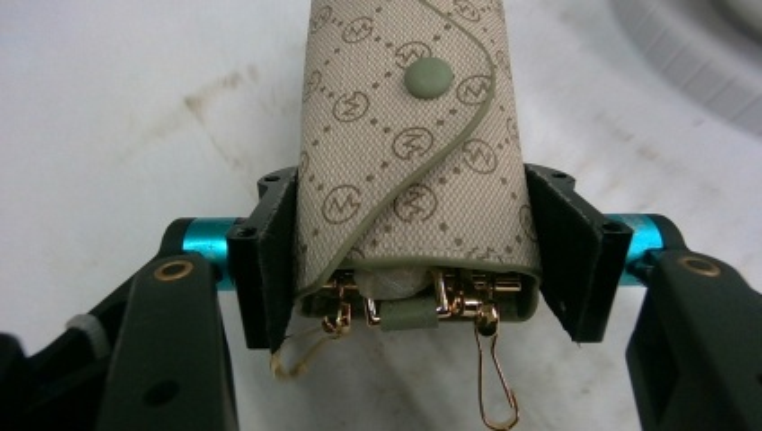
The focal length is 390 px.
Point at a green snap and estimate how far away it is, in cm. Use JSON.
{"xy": [430, 76], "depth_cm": 9.1}
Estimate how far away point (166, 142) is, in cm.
14.0
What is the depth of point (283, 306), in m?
0.084
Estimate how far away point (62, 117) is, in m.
0.145
